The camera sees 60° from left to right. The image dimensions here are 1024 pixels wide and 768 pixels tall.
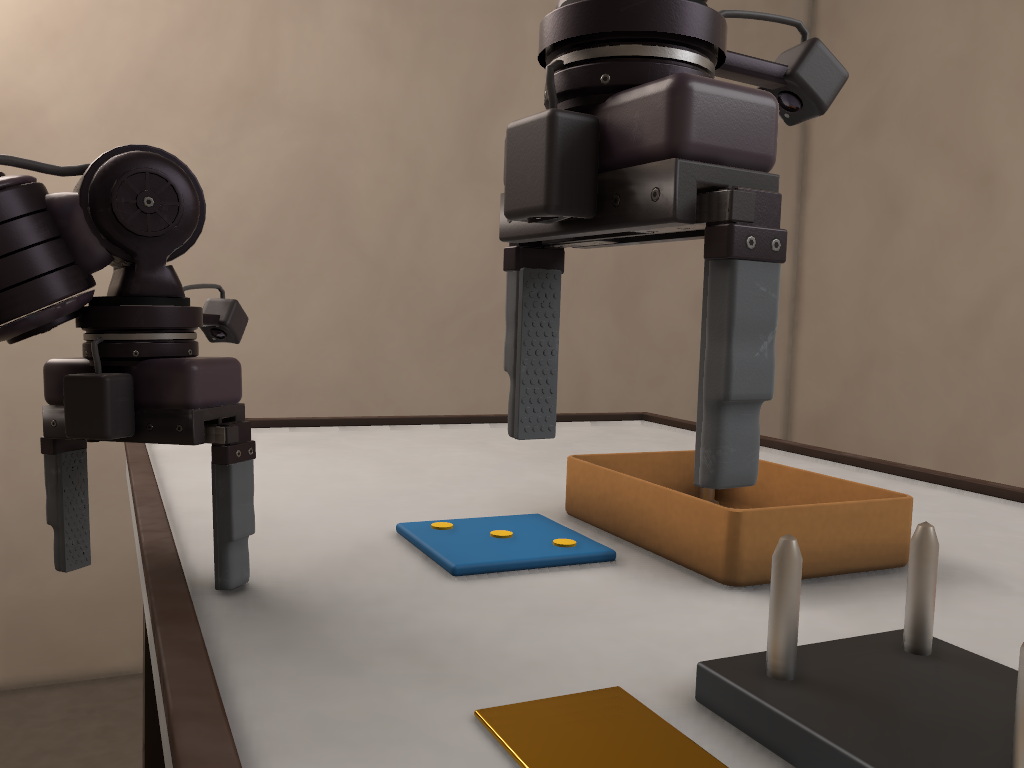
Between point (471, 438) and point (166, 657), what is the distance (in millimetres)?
804

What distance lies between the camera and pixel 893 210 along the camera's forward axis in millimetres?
2679

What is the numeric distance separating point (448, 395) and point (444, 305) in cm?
25.9

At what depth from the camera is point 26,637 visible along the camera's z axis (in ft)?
7.035

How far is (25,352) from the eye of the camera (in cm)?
209.3

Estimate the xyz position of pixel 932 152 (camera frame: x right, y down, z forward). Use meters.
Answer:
(1.217, -0.670, 2.554)

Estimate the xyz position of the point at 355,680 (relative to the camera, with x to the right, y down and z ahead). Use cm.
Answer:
(-6.9, 13.2, 39.2)

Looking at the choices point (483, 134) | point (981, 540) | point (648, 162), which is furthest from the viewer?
point (483, 134)

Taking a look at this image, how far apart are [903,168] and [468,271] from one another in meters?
1.342

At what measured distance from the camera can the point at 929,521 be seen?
0.763m

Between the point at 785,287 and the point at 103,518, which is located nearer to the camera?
the point at 103,518

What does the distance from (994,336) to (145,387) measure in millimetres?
2411

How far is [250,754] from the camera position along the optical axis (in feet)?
1.061

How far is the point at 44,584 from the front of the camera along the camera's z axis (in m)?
2.151

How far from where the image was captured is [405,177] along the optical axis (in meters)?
2.445

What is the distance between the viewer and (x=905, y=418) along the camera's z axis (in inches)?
103.89

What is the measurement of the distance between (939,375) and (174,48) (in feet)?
7.340

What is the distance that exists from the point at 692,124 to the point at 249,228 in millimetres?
2160

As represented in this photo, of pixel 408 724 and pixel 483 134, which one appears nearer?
pixel 408 724

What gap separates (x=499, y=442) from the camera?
1.149 metres

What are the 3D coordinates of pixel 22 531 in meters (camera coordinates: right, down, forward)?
(-1.177, 0.355, 2.122)

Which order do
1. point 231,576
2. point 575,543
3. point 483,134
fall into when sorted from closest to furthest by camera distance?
point 231,576
point 575,543
point 483,134

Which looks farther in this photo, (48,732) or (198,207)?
(48,732)
